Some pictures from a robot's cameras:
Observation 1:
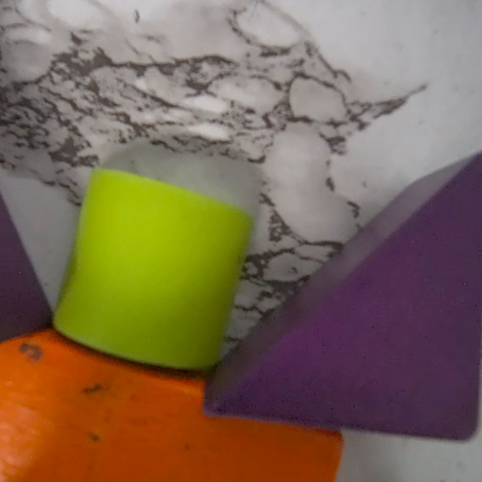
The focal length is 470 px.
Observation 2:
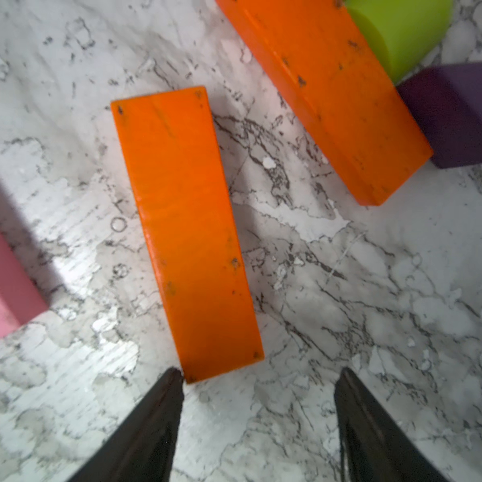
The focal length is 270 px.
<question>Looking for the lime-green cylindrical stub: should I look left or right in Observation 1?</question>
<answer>left</answer>
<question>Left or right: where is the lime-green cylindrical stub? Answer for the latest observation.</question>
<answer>right</answer>
